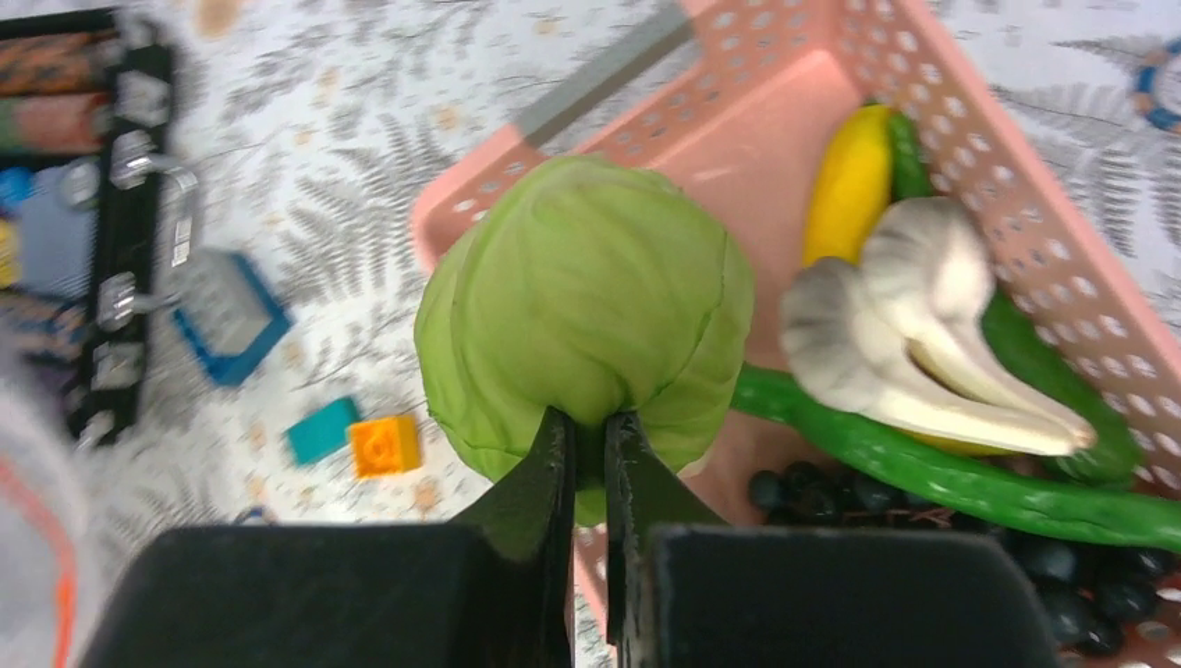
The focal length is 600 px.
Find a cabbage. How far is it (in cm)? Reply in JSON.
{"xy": [587, 306], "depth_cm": 13.0}
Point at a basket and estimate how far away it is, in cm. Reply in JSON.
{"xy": [1031, 181], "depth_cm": 19.1}
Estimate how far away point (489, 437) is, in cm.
14.8
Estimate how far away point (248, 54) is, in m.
0.409
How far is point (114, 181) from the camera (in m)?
0.391
